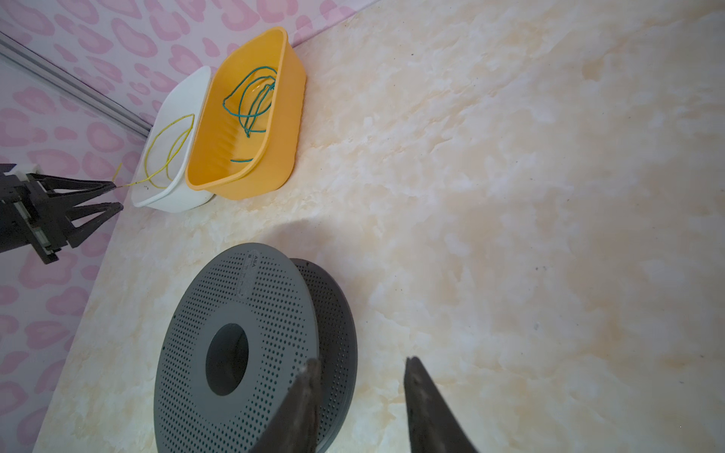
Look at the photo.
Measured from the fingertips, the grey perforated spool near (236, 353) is 22.7 centimeters away.
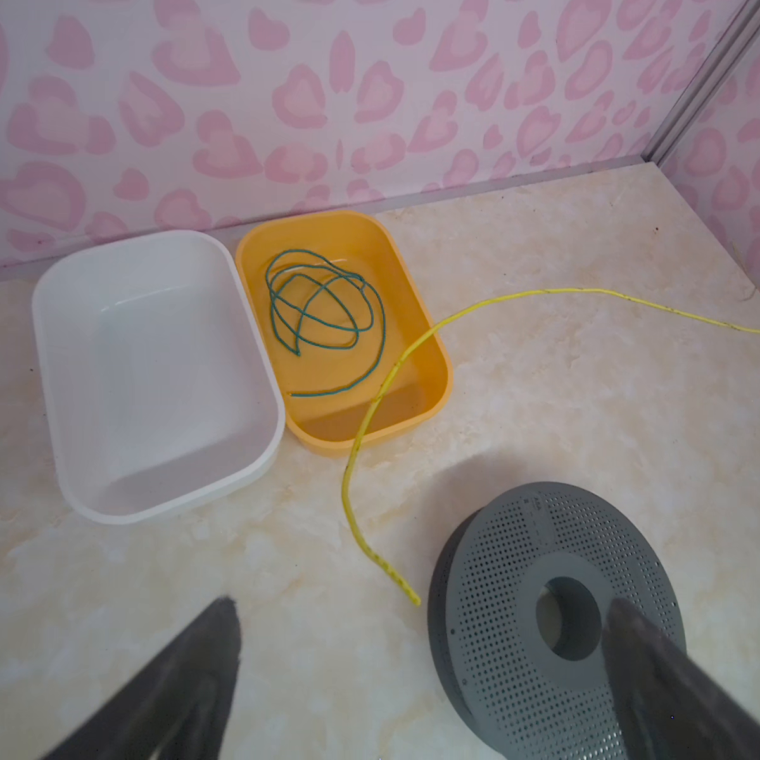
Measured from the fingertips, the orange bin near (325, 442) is 27.2 centimeters away.
